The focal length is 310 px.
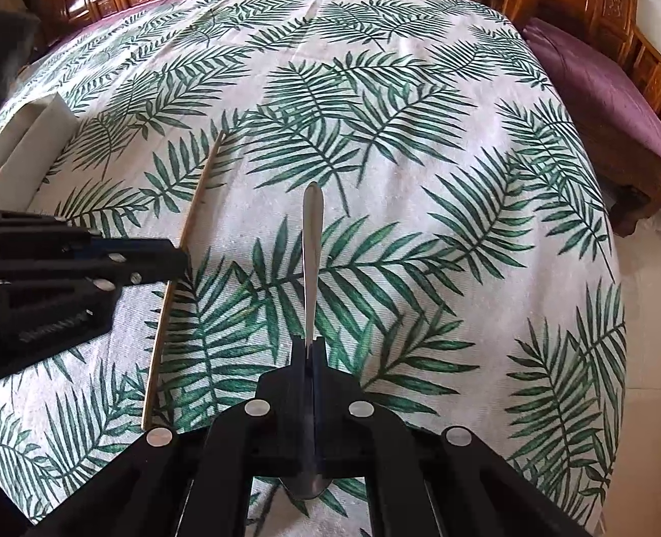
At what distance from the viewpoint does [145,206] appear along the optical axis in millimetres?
188

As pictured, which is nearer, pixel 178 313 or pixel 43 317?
pixel 43 317

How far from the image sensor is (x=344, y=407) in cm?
8.5

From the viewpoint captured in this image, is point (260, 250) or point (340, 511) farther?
point (260, 250)

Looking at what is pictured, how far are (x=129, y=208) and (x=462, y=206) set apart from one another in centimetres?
22.6

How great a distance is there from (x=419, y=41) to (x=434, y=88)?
106 mm

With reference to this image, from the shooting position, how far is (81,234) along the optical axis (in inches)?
4.69

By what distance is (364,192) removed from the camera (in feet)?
0.609

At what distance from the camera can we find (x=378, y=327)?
0.499 ft

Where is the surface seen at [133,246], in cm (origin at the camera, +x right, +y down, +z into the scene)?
(-9.4, -1.1, 12.8)

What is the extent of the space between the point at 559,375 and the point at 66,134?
479 mm

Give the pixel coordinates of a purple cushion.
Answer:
(598, 79)

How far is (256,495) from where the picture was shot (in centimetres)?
11.8

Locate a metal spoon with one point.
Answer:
(310, 252)

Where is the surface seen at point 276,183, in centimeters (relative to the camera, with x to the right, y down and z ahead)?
(-3.3, -5.4, 19.0)

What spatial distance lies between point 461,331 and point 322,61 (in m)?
0.260

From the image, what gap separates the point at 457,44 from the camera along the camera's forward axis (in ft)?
0.899

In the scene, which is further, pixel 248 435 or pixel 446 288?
pixel 446 288

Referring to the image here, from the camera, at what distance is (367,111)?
0.714 ft
